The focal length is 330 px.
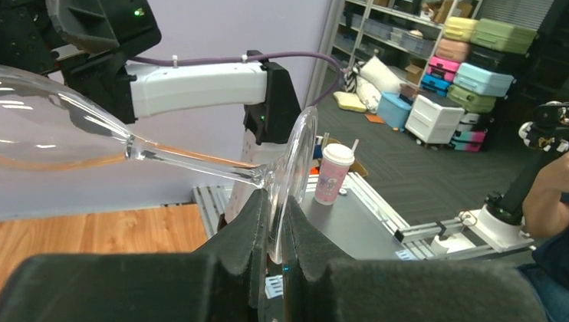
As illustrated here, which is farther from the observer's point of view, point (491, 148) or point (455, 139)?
point (491, 148)

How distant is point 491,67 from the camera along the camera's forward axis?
350.5 cm

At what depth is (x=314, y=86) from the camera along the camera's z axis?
0.867 metres

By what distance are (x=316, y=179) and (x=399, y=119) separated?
323.3 centimetres

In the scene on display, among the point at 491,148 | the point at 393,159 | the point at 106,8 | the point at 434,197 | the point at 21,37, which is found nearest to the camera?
the point at 21,37

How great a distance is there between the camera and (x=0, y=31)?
243 mm

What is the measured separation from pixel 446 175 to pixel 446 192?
0.380m

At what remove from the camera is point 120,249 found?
693 mm

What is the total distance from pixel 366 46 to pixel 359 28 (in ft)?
1.041

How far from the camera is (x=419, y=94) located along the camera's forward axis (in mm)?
3784

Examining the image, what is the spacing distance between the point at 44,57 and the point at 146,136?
549mm

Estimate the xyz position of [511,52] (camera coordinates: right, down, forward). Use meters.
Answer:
(2.348, -1.123, 3.434)

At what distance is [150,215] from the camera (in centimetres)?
79.8

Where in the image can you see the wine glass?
(28, 125)

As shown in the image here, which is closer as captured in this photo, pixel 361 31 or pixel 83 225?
pixel 83 225

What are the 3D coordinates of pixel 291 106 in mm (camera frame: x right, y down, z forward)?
(9, -79, 484)

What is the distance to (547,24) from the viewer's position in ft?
11.176

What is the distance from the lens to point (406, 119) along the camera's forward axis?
3.958 meters
